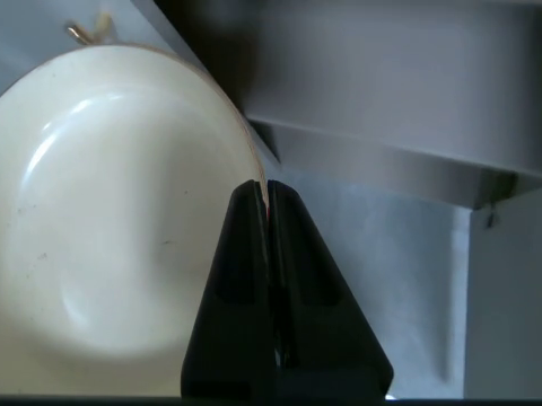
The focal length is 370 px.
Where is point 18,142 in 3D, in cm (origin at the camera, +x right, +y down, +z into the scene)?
(-11.9, -2.9, 16.2)

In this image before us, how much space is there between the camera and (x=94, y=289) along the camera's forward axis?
16.2cm

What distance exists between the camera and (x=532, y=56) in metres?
0.472

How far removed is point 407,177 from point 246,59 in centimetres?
38.9

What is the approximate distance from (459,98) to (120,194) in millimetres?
462

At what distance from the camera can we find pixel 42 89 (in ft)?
0.514

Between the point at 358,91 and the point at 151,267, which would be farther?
the point at 358,91

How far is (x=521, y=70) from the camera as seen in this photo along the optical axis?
0.474 meters

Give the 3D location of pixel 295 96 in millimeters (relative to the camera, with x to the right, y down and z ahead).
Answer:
(33, -152, 530)

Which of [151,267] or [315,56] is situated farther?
[315,56]

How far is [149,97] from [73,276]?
0.090m

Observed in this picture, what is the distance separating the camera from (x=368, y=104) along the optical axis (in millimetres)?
509

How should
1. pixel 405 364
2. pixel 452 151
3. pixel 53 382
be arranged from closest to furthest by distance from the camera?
1. pixel 53 382
2. pixel 452 151
3. pixel 405 364

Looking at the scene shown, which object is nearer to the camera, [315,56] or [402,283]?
[315,56]

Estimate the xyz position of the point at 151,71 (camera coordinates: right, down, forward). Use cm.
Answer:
(-5.0, -5.6, 15.1)

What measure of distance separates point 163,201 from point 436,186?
2.180 feet

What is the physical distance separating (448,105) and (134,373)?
18.92 inches

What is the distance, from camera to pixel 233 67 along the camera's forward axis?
1.789 feet

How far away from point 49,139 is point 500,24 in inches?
21.02

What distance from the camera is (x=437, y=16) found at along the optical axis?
0.487m

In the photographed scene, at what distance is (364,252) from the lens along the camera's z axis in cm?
82.7

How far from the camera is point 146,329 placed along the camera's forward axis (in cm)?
15.8

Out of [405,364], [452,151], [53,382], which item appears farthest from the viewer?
[405,364]
